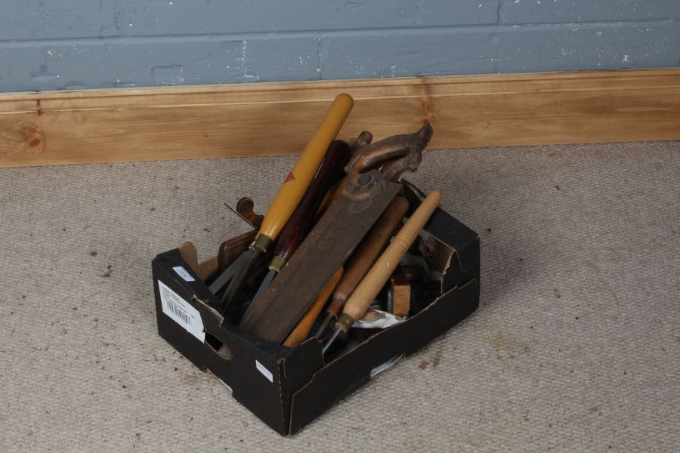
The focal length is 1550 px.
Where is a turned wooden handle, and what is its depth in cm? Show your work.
Pixel: (390, 260)
Edges: (340, 328), (438, 190)
Size in the image = √((438 − 340)² + (328 − 190)²) = 169 px
True size ≈ 25.2 cm
Depth = focal length × true size / size in the image = 1550 × 25.2 / 169 = 231.1 cm
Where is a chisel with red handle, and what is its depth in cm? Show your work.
Pixel: (307, 209)
Edges: (255, 300), (346, 143)
Size in the image = √((346 − 255)² + (300 − 143)²) = 181 px
True size ≈ 27.8 cm
Depth = focal length × true size / size in the image = 1550 × 27.8 / 181 = 238.1 cm
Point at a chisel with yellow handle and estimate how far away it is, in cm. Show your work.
Pixel: (289, 195)
Edges: (221, 311), (349, 95)
Size in the image = √((349 − 221)² + (311 − 95)²) = 251 px
True size ≈ 38.6 cm
Depth = focal length × true size / size in the image = 1550 × 38.6 / 251 = 238.4 cm
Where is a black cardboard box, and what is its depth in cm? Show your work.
Pixel: (304, 365)
Edges: (182, 354), (477, 297)
Size in the image = √((477 − 182)² + (354 − 297)²) = 300 px
True size ≈ 44.2 cm
Depth = focal length × true size / size in the image = 1550 × 44.2 / 300 = 228.4 cm
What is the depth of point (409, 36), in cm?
270.6
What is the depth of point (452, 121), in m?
2.800
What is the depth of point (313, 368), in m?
2.199
